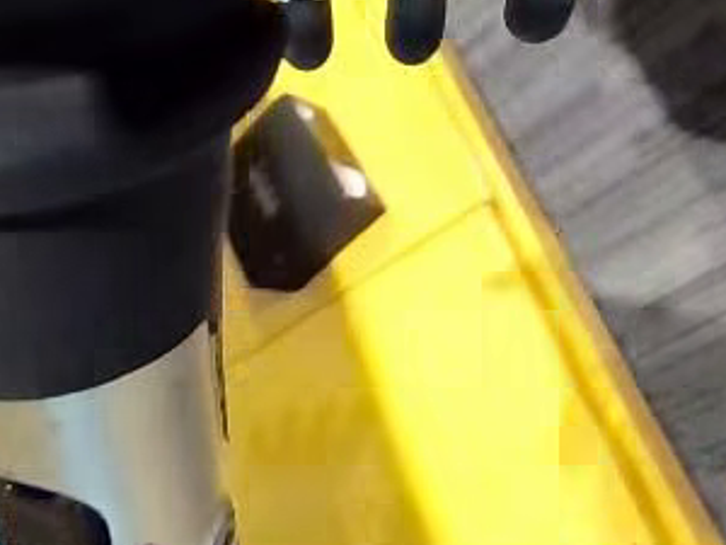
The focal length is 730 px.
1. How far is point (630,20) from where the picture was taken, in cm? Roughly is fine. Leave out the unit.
66
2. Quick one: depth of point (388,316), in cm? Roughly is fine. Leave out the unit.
50
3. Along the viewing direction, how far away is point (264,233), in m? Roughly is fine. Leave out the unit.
0.51
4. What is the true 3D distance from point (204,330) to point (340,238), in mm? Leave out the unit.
436
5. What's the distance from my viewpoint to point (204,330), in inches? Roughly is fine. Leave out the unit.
3
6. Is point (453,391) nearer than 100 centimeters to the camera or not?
yes
